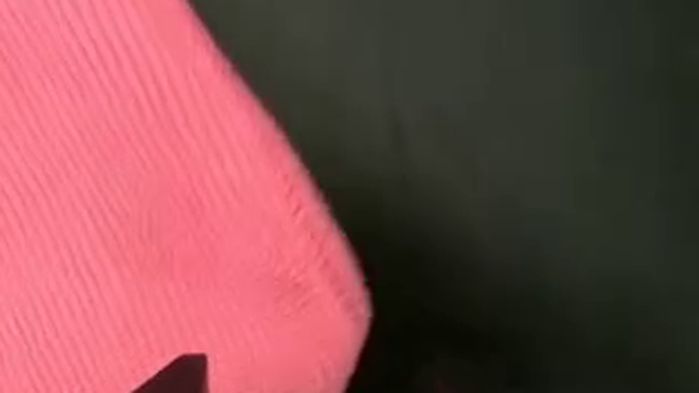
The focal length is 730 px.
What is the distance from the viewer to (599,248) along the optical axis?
0.130m

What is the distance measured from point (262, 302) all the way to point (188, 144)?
0.030 metres

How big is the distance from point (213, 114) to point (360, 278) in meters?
0.037

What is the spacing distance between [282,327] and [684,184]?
0.234 feet

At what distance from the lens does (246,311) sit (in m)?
0.121

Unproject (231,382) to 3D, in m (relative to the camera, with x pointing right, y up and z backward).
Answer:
(-0.020, -0.032, -0.119)

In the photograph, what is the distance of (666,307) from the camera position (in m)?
0.130

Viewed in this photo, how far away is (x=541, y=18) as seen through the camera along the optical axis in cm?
13.2

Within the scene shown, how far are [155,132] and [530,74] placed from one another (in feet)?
0.213

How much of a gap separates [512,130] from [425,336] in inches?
1.50

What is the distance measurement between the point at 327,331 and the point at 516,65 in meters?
0.056

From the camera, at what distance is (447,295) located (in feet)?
0.422

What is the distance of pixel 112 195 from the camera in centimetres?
12.3

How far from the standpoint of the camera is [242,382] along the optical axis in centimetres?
11.9

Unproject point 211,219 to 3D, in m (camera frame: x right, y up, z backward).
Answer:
(-0.024, -0.004, -0.122)

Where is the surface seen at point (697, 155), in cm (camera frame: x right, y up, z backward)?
(5.7, 0.6, -13.1)

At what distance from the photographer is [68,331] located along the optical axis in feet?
0.399

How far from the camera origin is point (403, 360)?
12.8cm
